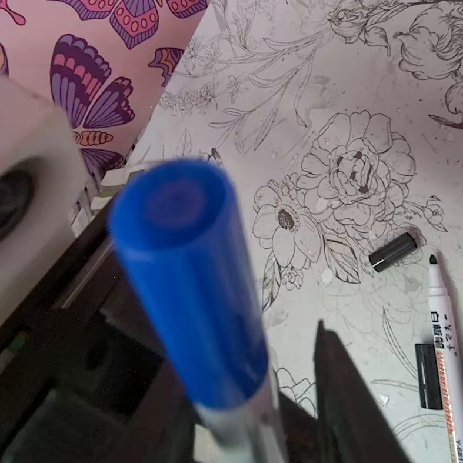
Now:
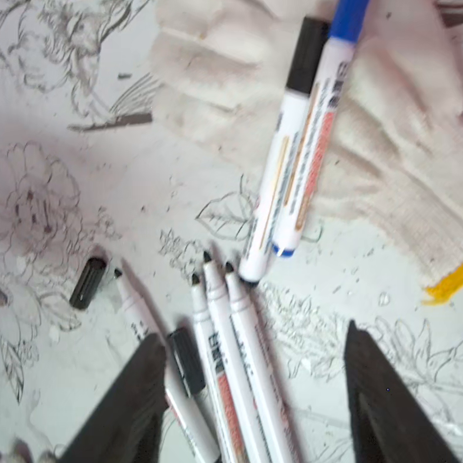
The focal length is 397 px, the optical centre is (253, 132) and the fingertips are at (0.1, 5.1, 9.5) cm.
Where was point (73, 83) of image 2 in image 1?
[454, 81]
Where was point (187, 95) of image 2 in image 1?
out of view
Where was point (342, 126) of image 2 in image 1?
out of view
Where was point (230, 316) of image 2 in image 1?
out of view
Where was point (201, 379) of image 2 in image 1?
out of view
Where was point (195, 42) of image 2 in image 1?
out of view
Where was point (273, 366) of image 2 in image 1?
out of view
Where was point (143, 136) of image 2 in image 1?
out of view
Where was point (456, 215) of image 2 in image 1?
out of view
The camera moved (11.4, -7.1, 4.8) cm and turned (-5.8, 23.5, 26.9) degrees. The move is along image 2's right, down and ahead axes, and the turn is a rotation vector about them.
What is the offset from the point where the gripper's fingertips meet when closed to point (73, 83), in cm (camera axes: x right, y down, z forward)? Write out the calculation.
Same point in image 1: (454, 81)
Lens distortion: small
Corrected for the turn = (454, 81) rotated by (5.8, -23.5, -26.9) degrees = (235, 3)
Disparity in x = 235 − 73 = 162 px
Pixels from centre = 235 − 253 = -18 px
Depth = (focal length × move right − pixels from centre × move ahead) ÷ disparity = (397 × 11.4 − (-18) × 4.8) ÷ 162 = (4525.8 − (-86.4)) ÷ 162 = 4612.2 ÷ 162 = 28.5 cm
Right of the camera ≈ -12.9 cm
Down from the camera ≈ -3.3 cm
From the fingertips = (right, down, depth) − fingertips = (-12.9, -3.3, 28.5) − (0.1, 5.1, 9.5) = (-13.0, -8.4, 19.0) cm
Is that point where the fingertips would close? no
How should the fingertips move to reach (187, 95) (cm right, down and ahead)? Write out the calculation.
Same point in image 1: out of view, so can't triangulate
Depth by eye ≈ 23.4 cm
Right of the camera ≈ -3.9 cm
Down from the camera ≈ -2.0 cm
From the fingertips = (right, down, depth) − fingertips = (-3.9, -2.0, 23.4) − (0.1, 5.1, 9.5) = (-4.0, -7.1, 13.9) cm
Is that point where the fingertips would close? no
